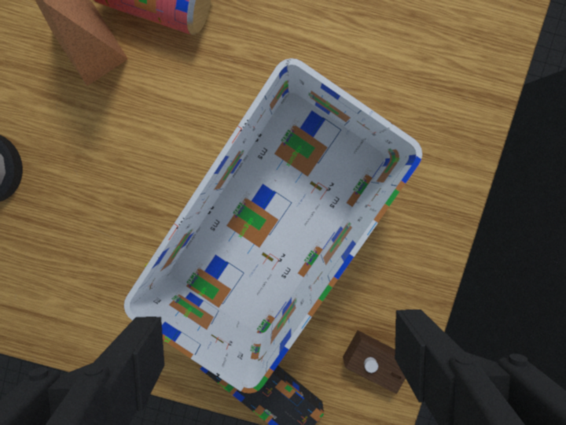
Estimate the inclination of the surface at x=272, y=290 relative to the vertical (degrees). 90
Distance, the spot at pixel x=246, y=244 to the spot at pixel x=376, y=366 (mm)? 213
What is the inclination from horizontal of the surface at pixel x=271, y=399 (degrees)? 0
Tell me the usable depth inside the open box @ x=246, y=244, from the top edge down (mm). 138
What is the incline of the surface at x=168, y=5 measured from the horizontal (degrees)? 35
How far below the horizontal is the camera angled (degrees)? 84
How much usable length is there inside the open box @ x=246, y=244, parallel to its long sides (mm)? 272
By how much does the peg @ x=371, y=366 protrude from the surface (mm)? 8
